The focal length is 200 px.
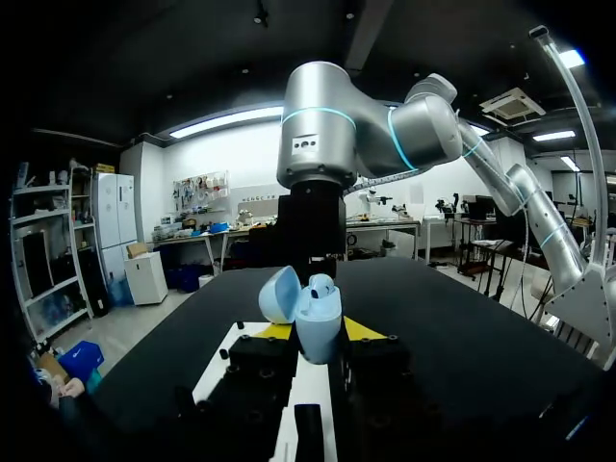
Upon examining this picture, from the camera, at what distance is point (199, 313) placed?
361 millimetres

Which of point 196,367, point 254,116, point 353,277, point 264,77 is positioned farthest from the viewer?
point 254,116

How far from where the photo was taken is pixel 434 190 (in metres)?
3.068

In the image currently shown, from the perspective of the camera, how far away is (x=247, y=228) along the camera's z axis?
8.564ft

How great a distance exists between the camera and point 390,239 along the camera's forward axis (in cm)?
317.9

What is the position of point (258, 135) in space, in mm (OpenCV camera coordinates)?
(-1033, -1739, 2859)

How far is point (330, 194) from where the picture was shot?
20.9cm

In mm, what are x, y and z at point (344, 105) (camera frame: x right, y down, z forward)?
(27, -167, 207)

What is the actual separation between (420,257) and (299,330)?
3.445m

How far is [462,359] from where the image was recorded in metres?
0.187

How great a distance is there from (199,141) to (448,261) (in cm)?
477.4

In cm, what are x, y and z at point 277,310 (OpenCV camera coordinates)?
(-2.3, 3.6, 10.1)

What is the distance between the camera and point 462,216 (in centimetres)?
251.2

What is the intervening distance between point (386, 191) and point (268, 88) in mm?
2388

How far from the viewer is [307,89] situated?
0.202m

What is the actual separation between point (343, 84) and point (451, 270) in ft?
9.874

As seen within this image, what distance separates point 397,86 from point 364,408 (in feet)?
11.273

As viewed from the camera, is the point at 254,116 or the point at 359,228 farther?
the point at 254,116

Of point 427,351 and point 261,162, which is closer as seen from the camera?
point 427,351

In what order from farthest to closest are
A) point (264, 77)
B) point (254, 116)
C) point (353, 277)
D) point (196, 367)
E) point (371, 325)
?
point (254, 116) > point (264, 77) > point (353, 277) > point (371, 325) > point (196, 367)

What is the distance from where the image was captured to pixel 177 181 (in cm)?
284.6

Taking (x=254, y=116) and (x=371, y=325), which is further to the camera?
(x=254, y=116)

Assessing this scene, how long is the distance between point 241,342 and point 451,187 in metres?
3.987
